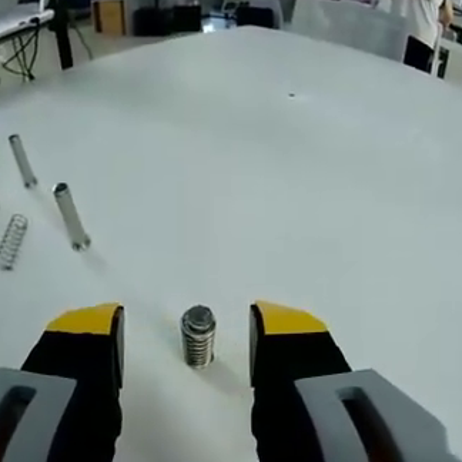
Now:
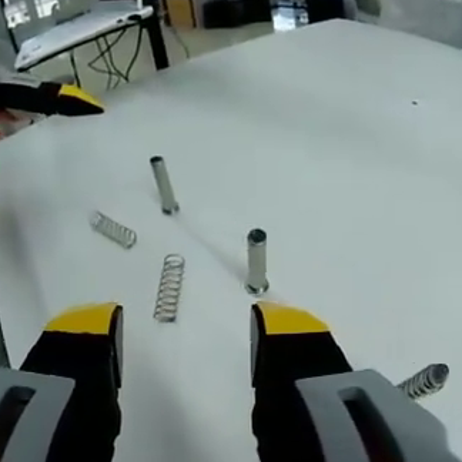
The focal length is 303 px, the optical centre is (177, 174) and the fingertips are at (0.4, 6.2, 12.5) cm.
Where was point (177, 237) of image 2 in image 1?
[35, 210]
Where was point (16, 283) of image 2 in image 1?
out of view
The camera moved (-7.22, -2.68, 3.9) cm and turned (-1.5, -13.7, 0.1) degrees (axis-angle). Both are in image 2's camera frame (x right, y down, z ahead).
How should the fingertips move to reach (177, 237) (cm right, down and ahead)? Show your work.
Match in image 1: (35, 210)
Lens distortion: too large to triangulate
Depth ≈ 25.5 cm
Right of the camera = (x - centre x) * depth / focal length = (177 - 177) * 25.5 / 303 = 0.0 cm
Down from the camera = (y - centre y) * depth / focal length = (237 - 174) * 25.5 / 303 = 5.3 cm
From the fingertips = (right, down, depth) - fingertips = (0.0, 5.3, 25.5) - (0.4, 6.2, 12.5) = (-0.4, -0.9, 13.0) cm
Between the fingers? no
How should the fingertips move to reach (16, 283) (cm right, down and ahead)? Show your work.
Match in image 1: out of view, so can't triangulate
Depth ≈ 23.8 cm
Right of the camera ≈ -14.8 cm
Down from the camera ≈ 10.0 cm
From the fingertips = (right, down, depth) - fingertips = (-14.8, 10.0, 23.8) - (0.4, 6.2, 12.5) = (-15.2, 3.8, 11.3) cm
Between the fingers? no
